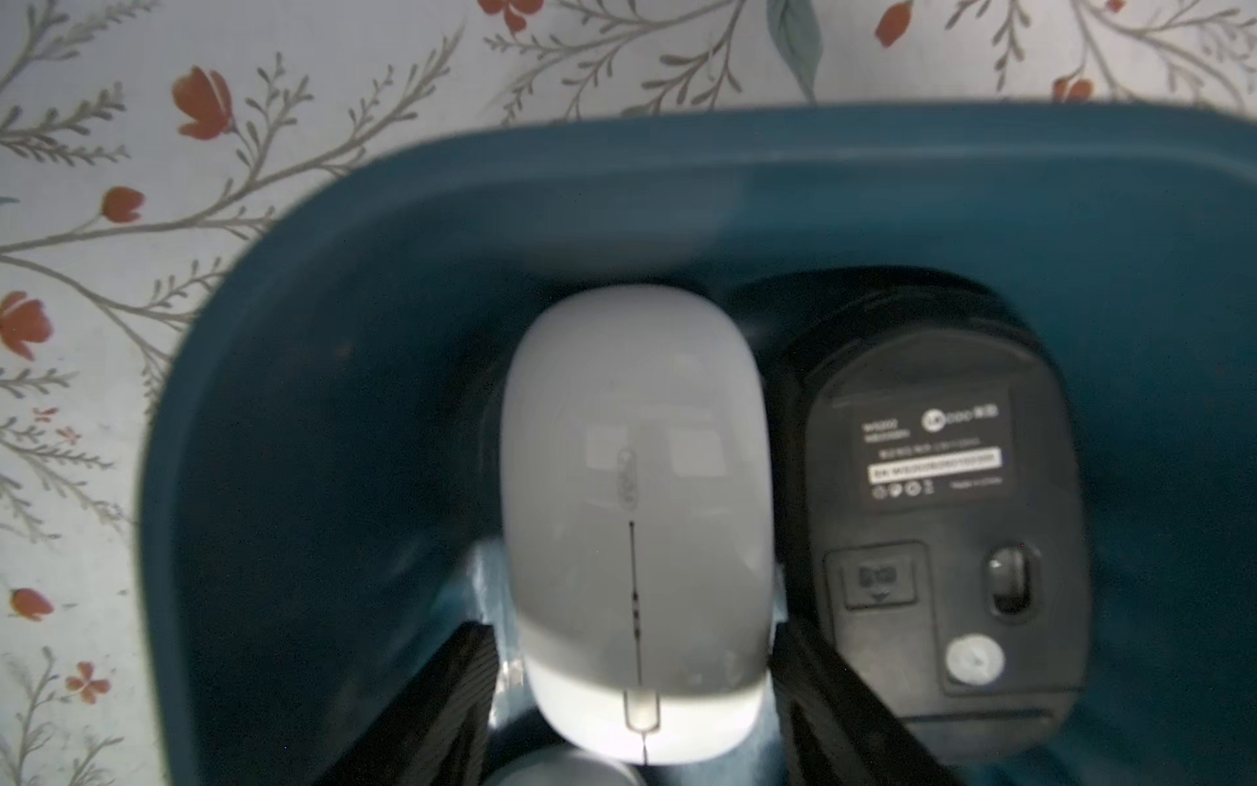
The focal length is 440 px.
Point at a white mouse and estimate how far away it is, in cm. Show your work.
Position in the image: (635, 430)
Opposite edges: (504, 532), (771, 518)
Size in pixels = sqrt((771 - 504)^2 + (532 - 518)^2) = 267 px
Real size: about 5.4 cm
Depth = focal length * real size / size in pixels = 440 * 5.4 / 267 = 8.9 cm
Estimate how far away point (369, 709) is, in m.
0.088
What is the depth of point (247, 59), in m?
0.106
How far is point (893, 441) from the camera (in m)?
0.085
